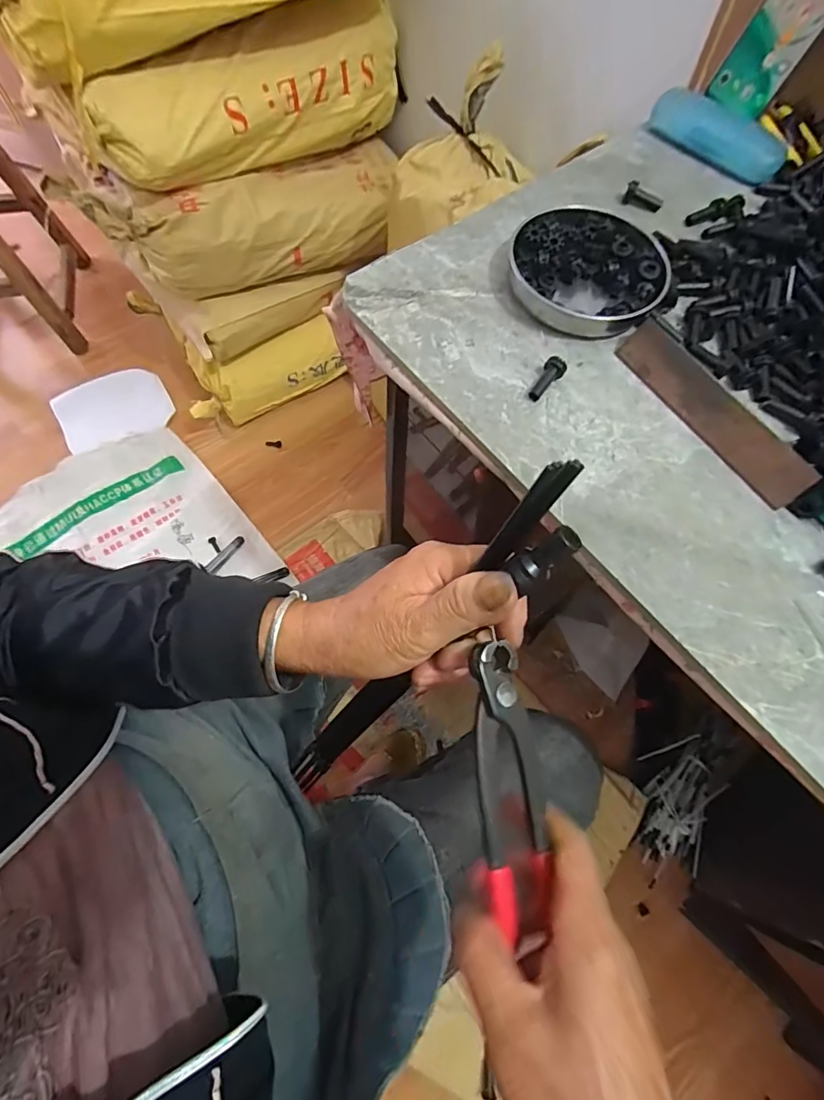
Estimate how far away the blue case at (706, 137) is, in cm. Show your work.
Edges: (655, 103), (780, 169)
Real size ~ 15.4 cm
Apparent size = sqrt((780 - 655)**2 + (169 - 103)**2) = 141 px
Focal length ~ 480 px
Distance from the camera = focal length * real size / apparent size = 480 * 15.4 / 141 = 52.4 cm
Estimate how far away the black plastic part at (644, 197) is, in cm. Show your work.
Edges: (624, 190), (661, 208)
Real size ~ 4.2 cm
Apparent size = sqrt((661 - 624)**2 + (208 - 190)**2) = 41 px
Distance from the camera = focal length * real size / apparent size = 480 * 4.2 / 41 = 49.2 cm
